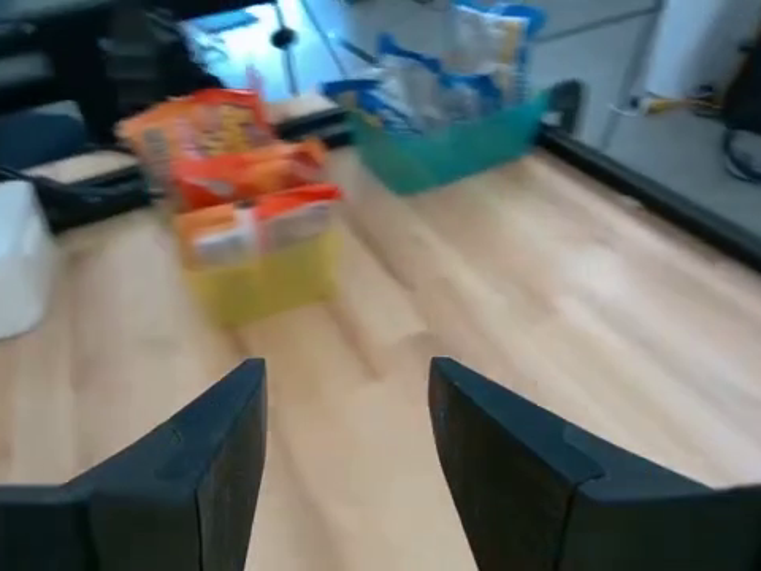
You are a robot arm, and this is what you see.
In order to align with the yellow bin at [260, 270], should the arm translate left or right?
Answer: left
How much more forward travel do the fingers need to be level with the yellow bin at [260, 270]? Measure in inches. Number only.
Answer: 10.9
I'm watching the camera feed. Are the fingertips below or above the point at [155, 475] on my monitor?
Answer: above
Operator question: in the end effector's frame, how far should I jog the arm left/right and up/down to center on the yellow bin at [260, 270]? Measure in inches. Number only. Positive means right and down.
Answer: -1.8, 2.7
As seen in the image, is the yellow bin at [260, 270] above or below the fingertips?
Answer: above
